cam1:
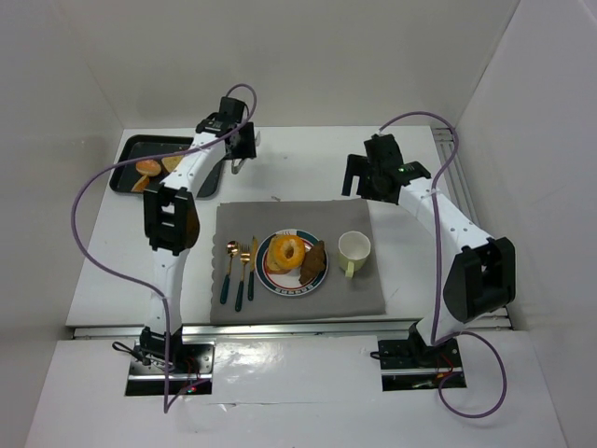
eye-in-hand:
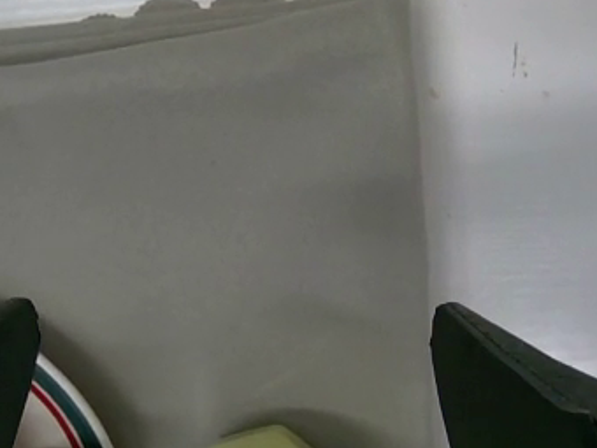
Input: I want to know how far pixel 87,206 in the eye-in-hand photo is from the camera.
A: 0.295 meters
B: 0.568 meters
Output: A
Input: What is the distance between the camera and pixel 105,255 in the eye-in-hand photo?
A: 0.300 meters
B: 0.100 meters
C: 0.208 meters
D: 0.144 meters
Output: A
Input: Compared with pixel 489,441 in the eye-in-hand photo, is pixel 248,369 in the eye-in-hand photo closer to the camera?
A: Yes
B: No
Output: B
